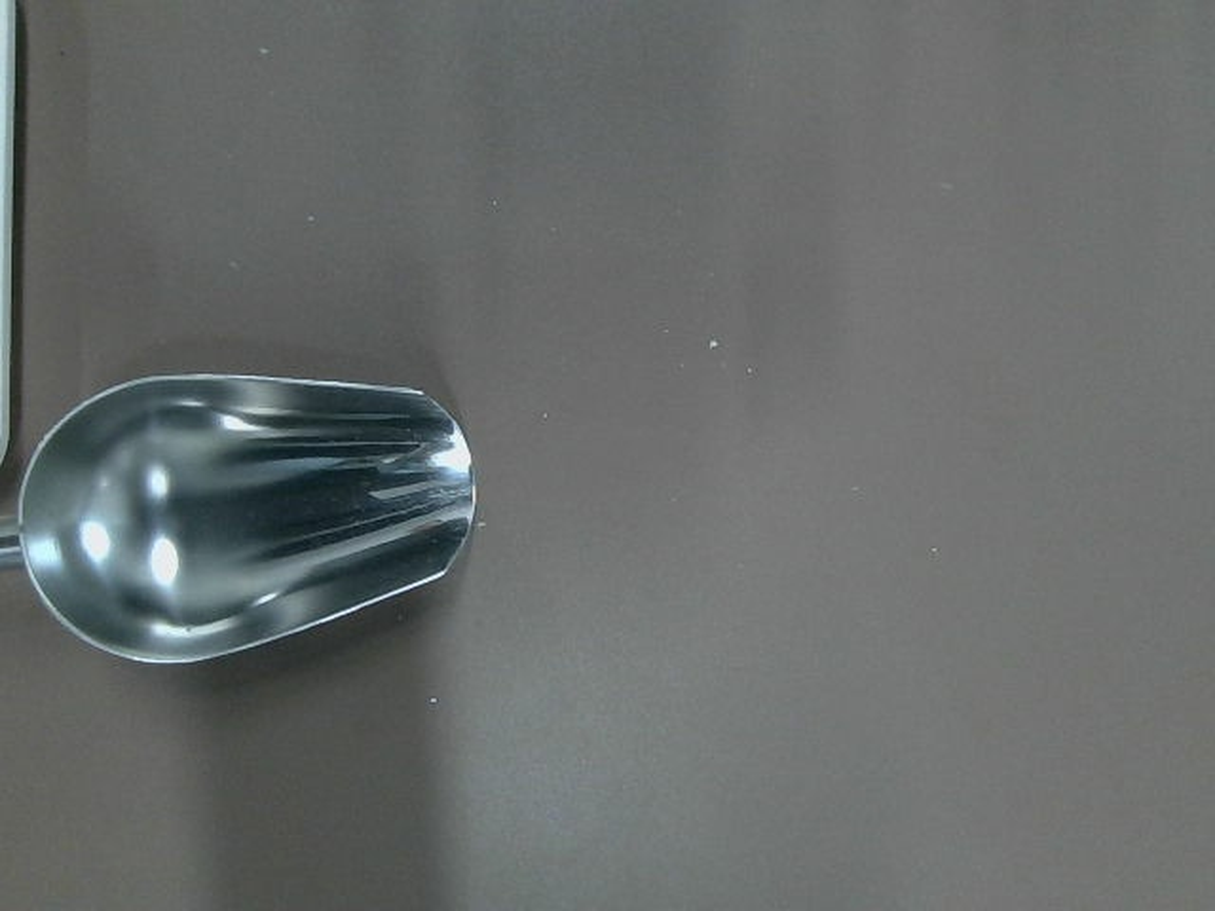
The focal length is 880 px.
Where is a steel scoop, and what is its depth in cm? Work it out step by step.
Location: (249, 517)
Edge pixels: (246, 376), (246, 648)
Span in pixels = 648 − 376 = 272 px
True span ≈ 9.7 cm
Depth = focal length × true span ÷ span in pixels = 880 × 9.7 ÷ 272 = 31.4 cm
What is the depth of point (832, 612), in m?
0.350
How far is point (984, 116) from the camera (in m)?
0.343
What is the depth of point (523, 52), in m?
0.334
